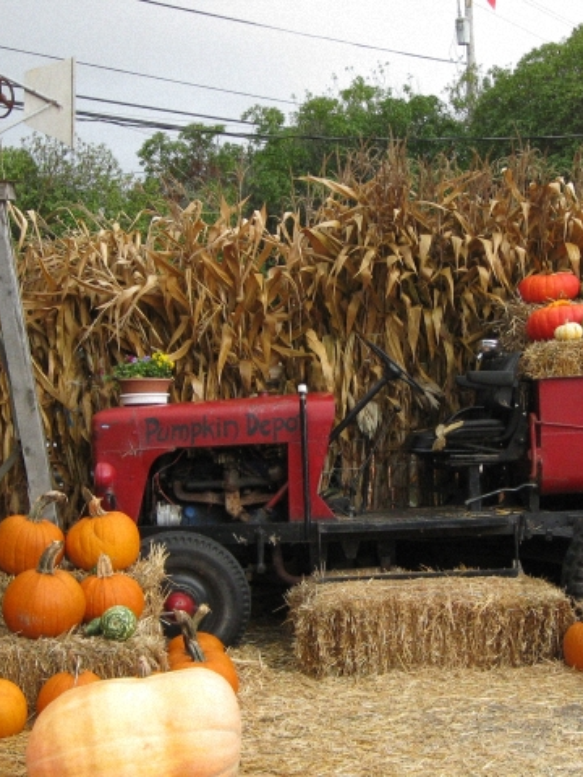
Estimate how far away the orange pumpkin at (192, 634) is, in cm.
567.6
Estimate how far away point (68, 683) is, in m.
4.89
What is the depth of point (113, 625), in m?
5.10
